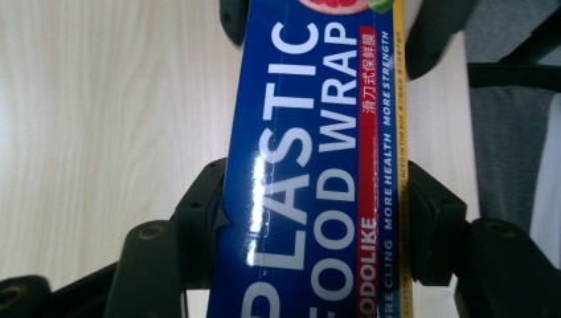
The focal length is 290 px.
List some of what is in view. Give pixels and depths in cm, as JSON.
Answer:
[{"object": "box", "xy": [311, 166], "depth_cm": 7.8}]

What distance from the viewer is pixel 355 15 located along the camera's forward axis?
0.305ft

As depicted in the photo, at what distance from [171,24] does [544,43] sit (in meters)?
0.54

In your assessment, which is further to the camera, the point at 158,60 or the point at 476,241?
the point at 158,60

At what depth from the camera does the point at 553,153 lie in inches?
12.61

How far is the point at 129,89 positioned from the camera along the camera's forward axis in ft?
0.72

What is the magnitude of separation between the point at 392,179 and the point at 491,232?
0.03 m

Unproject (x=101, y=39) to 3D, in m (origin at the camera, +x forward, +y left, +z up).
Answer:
(0.222, 0.140, 0.094)

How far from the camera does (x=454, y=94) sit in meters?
0.23

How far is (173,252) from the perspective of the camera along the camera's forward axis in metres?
0.06

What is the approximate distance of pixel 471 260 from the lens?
0.203ft

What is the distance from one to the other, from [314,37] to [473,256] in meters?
0.07

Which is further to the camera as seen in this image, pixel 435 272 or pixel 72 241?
pixel 72 241

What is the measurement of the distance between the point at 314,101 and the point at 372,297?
54mm

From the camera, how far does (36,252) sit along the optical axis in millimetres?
202

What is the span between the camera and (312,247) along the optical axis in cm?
7.4

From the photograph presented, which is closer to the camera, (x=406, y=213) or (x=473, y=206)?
(x=406, y=213)

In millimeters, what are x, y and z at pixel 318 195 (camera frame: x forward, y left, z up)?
(77, -10, -10)
